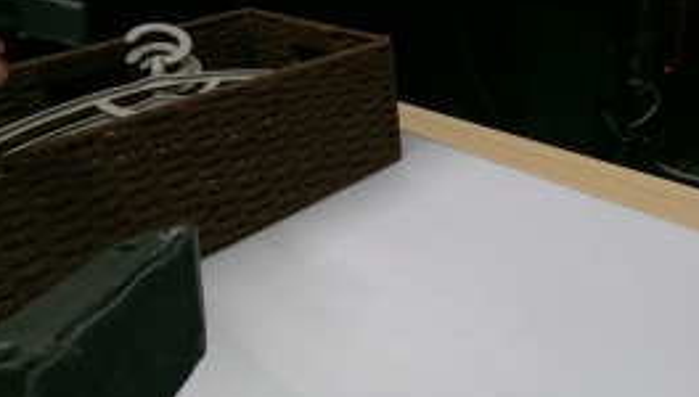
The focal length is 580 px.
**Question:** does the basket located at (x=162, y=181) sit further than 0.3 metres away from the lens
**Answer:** Yes.

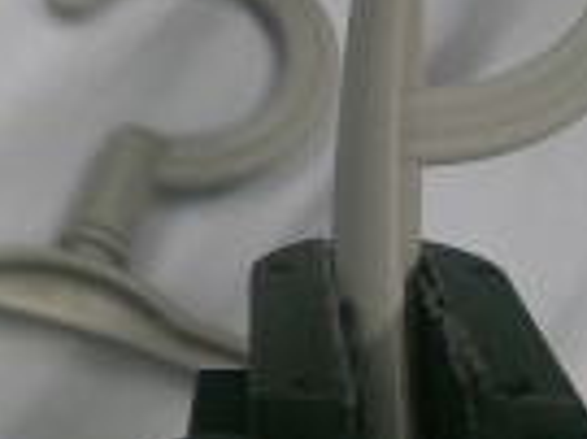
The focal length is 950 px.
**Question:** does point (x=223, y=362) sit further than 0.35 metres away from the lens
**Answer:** No.

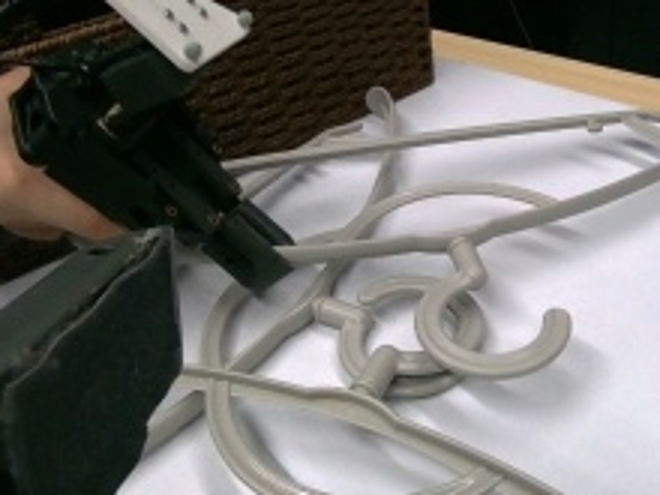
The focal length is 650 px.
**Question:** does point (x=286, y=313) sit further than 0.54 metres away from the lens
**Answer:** No.

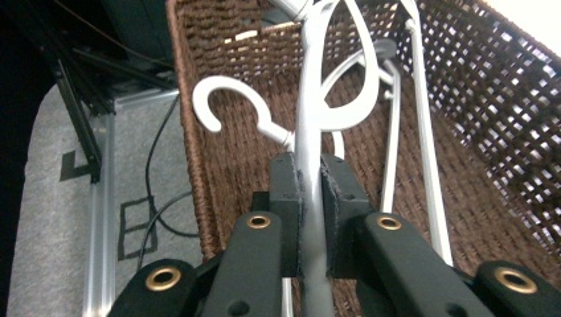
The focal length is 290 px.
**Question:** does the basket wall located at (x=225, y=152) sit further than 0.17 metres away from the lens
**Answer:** Yes.

